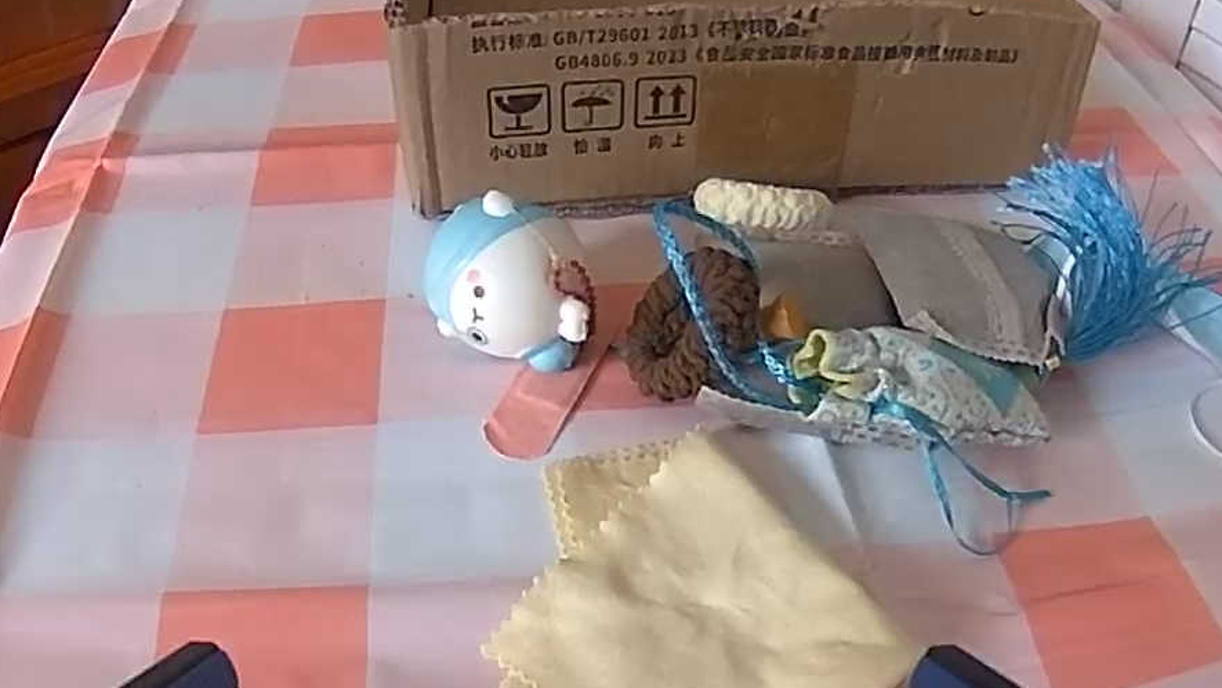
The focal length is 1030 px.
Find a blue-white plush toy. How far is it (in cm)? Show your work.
Location: (506, 276)
Endpoints: (430, 246), (591, 311)
Size in pixels = sqrt((591 - 430)^2 + (311 - 246)^2) = 174 px
True size ≈ 4.8 cm
Depth = focal length * true size / size in pixels = 1030 * 4.8 / 174 = 28.4 cm
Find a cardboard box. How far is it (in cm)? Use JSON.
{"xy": [605, 14], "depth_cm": 29.8}
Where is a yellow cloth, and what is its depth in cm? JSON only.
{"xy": [691, 651], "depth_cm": 23.0}
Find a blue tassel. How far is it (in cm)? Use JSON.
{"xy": [1127, 276], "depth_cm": 28.3}
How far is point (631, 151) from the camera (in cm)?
33.5
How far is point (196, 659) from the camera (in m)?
0.12
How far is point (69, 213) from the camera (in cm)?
35.3
